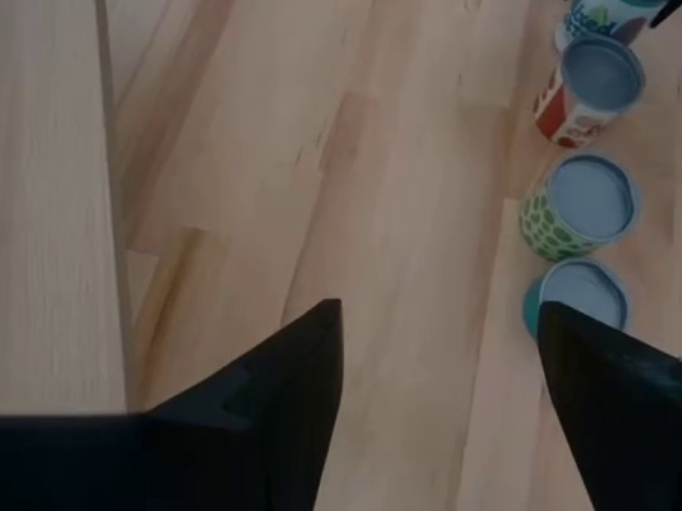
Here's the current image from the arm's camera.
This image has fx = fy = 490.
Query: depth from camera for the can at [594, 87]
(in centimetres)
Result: about 35.6 cm
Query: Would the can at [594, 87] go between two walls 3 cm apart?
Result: nope
